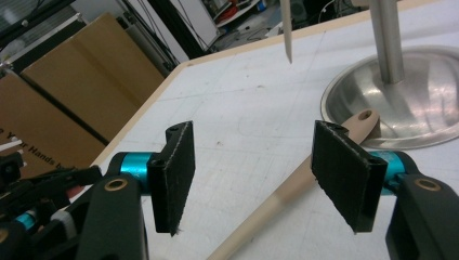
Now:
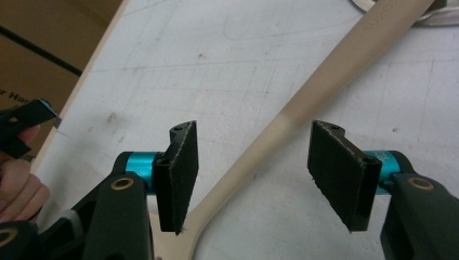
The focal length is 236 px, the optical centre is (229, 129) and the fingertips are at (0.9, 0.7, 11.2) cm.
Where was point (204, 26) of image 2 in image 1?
[223, 121]
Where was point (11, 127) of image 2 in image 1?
[66, 183]
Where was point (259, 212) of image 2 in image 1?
out of view
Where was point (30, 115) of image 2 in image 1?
[86, 176]
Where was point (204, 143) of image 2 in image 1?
[215, 212]
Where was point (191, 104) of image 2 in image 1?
[207, 179]
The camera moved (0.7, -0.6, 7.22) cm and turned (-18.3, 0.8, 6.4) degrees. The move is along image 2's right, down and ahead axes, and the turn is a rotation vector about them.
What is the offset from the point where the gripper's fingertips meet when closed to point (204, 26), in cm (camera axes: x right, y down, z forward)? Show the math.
In image 1: (223, 121)
Lens distortion: small
With the camera's turn undone = (223, 121) rotated by (18.3, -0.8, -6.4) degrees = (214, 43)
Shift in y = 43 - 26 = 17 px
Pixels from centre = 43 - 129 = -86 px
Depth = (focal length × move down - pixels from centre × move ahead) / shift = (236 × (-0.6) - (-86) × 7.22) / 17 = (-141.6 - (-620.92)) / 17 = 479.32 / 17 = 28.2 cm
Right of the camera = (x - centre x) × depth / focal length = (204 - 229) × 28.2 / 236 = -3.0 cm
Down from the camera = (y - centre y) × depth / focal length = (26 - 129) × 28.2 / 236 = -12.3 cm
From the fingertips = (right, down, depth) - fingertips = (-3.0, -12.3, 28.2) - (0.9, 0.7, 11.2) = (-3.9, -13.0, 17.0) cm
If I closed now, would that point be between the fingertips? no
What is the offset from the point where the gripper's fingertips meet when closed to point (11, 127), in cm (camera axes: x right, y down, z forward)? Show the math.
In image 1: (66, 183)
Lens distortion: small
With the camera's turn undone = (66, 183) rotated by (18.3, -0.8, -6.4) degrees = (69, 125)
Shift in x = 69 - 11 = 58 px
Pixels from centre = 69 - 229 = -160 px
Depth = (focal length × move right - pixels from centre × move ahead) / shift = (236 × 0.7 - (-160) × 7.22) / 58 = (165.2 - (-1155.2)) / 58 = 1320.4 / 58 = 22.8 cm
Right of the camera ≈ -21.3 cm
Down from the camera ≈ -0.2 cm
From the fingertips = (right, down, depth) - fingertips = (-21.3, -0.2, 22.8) - (0.9, 0.7, 11.2) = (-22.2, -0.9, 11.6) cm
If I closed now, would that point be between the fingertips? no
